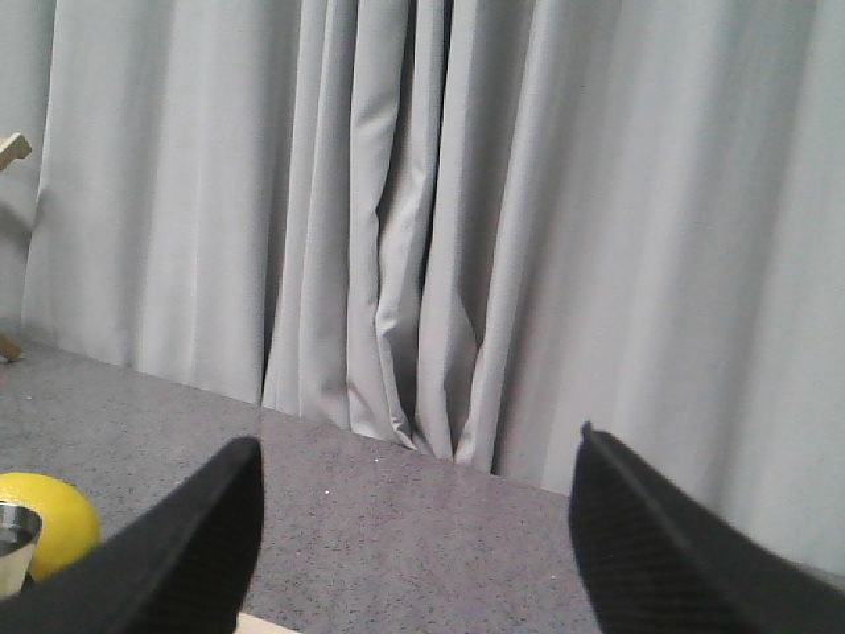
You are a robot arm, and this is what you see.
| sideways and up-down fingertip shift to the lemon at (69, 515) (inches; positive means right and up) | (-8.2, -7.2) |
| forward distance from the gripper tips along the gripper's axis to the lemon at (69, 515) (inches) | 8.7 |
